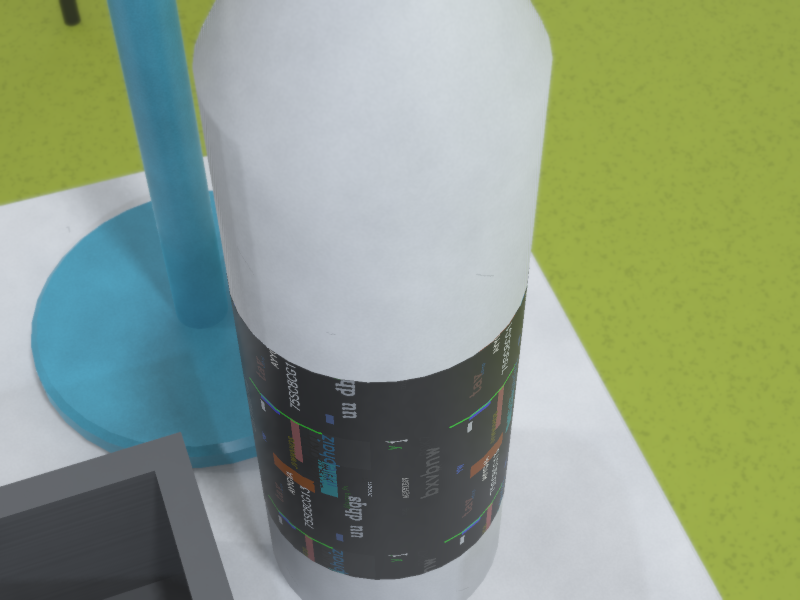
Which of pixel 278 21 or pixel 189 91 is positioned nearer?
pixel 278 21

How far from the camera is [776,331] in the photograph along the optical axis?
174.6 cm

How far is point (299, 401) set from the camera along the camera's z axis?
367 millimetres

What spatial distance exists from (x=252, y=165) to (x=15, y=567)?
0.209 m

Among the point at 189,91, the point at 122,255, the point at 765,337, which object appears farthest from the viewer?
the point at 765,337

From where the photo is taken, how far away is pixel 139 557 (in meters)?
0.462

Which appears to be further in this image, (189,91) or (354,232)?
(189,91)

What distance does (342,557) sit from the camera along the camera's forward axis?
431mm

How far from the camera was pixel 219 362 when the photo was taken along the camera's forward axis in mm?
529

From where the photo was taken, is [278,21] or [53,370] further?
[53,370]

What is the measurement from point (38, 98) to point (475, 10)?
1875 millimetres

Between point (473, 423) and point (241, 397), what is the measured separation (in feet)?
0.524

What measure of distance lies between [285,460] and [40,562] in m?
0.104

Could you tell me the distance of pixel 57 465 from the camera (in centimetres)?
51.4

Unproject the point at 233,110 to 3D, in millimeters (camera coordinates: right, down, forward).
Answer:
(-38, -43, 296)

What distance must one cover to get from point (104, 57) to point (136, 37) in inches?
69.32

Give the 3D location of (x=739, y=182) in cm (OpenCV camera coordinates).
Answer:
(50.5, -17.5, 192.3)

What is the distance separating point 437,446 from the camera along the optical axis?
381mm

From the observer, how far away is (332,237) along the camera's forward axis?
30.5 cm

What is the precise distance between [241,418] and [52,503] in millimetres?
107

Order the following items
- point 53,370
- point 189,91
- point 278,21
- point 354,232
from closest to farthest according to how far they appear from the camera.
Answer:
1. point 278,21
2. point 354,232
3. point 189,91
4. point 53,370

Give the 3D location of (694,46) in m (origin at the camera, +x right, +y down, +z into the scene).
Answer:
(0.483, -0.415, 2.119)

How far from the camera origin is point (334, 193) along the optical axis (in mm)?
294
